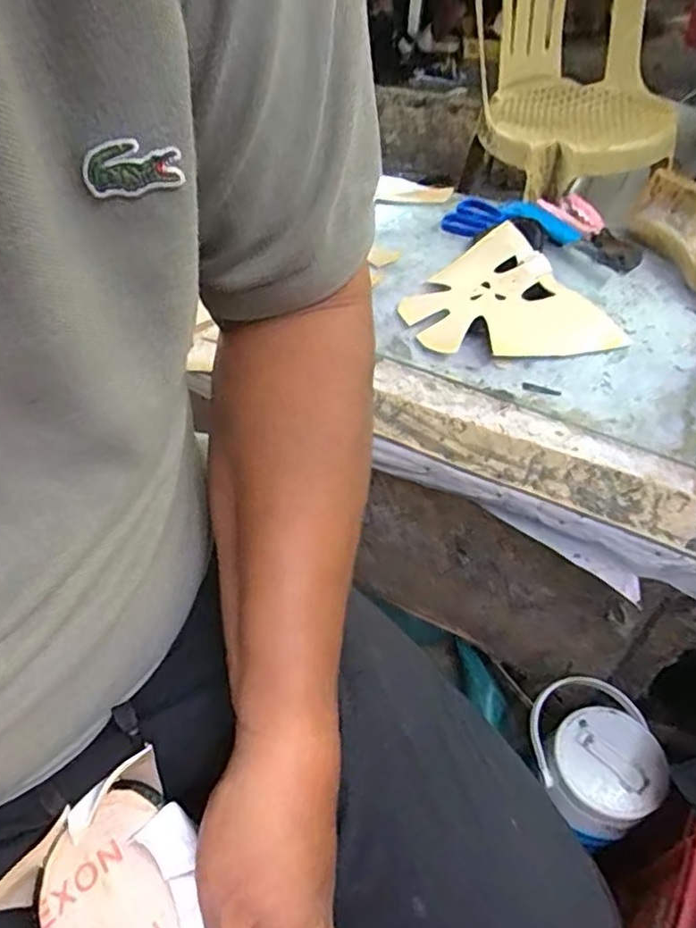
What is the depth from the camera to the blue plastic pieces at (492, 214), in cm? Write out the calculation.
Edges: (440, 221), (581, 233)
Physical size parallel to the image plane ≈ 19.2 cm
Size in pixels = sqrt((581 - 440)^2 + (233 - 221)^2) = 142 px
Focal length ≈ 620 px
Depth = focal length * physical size / size in pixels = 620 * 19.2 / 142 = 83.8 cm
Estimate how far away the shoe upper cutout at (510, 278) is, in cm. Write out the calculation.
Edges: (398, 315), (609, 315)
Physical size parallel to the image plane ≈ 24.3 cm
Size in pixels = 609 - 398 = 211 px
Depth = focal length * physical size / size in pixels = 620 * 24.3 / 211 = 71.4 cm
